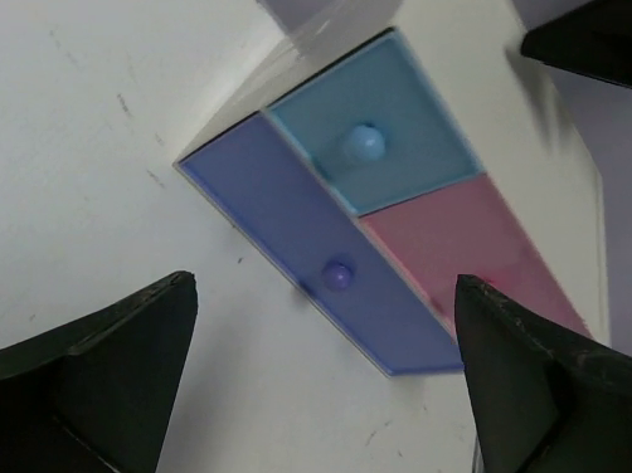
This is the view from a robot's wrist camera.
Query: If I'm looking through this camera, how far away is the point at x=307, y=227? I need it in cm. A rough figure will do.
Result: Approximately 29 cm.
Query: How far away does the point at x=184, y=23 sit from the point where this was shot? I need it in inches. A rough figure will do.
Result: It's 13 in away.
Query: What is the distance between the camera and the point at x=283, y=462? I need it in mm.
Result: I'd estimate 295 mm.
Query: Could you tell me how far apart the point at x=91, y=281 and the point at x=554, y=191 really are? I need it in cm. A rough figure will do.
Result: 26 cm
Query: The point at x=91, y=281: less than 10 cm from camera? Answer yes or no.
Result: no
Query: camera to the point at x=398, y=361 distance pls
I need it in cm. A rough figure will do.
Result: Somewhere near 37 cm.
